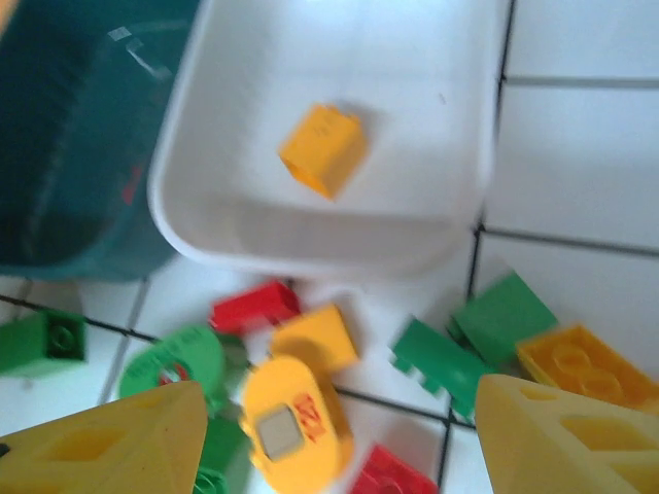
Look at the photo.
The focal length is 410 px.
Can you tell me the distance from the gripper's fingers to the white container at <309, 232>?
approximately 0.161 m

State the distance between the gripper fingertips and the yellow brick at <314, 340>.
approximately 0.116 m

how far away is the red brick at <255, 307> from the camera in this shot
approximately 0.208 m

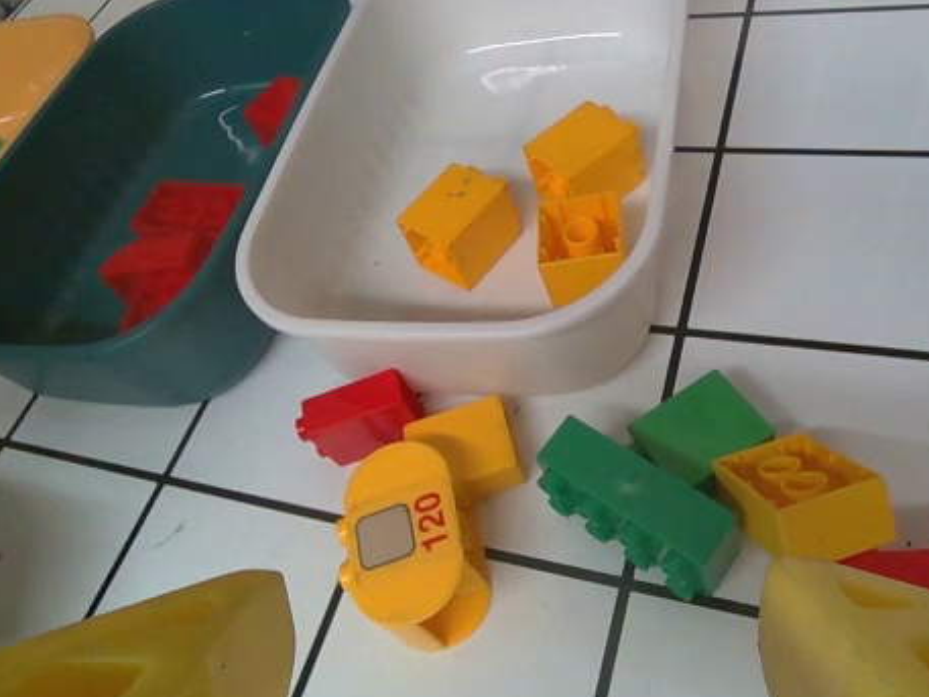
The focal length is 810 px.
Can you tell me the distance from the gripper's fingers to the loose bricks at <635, 504>?
approximately 0.157 m

